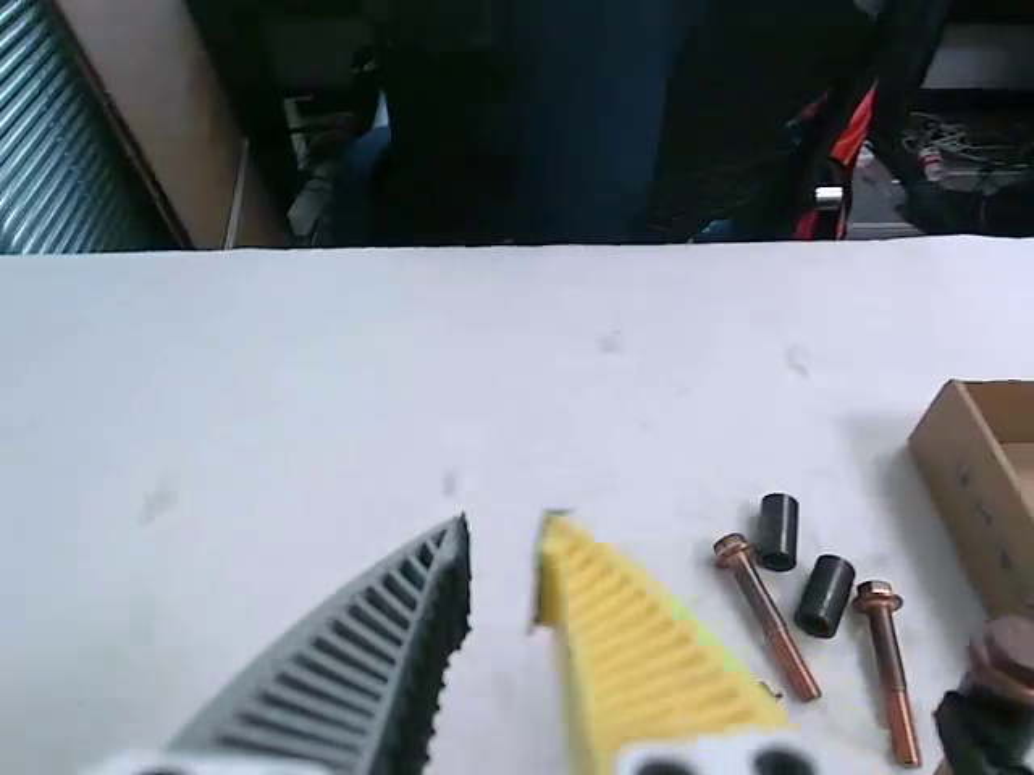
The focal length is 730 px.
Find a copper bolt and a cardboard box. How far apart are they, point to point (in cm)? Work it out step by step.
Copper bolt: at (734, 549), depth: about 32.8 cm
Cardboard box: at (971, 443), depth: about 34.3 cm
Gap across the image: about 12.5 cm
Depth gap = 34.3 - 32.8 = 1.5 cm
Straight-line distance = sqrt(gap across the image^2 + depth gap^2) = sqrt(12.5^2 + 1.5^2) = 12.6 cm
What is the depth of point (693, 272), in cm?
47.9
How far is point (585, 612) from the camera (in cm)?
10.1
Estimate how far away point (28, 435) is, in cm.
41.2
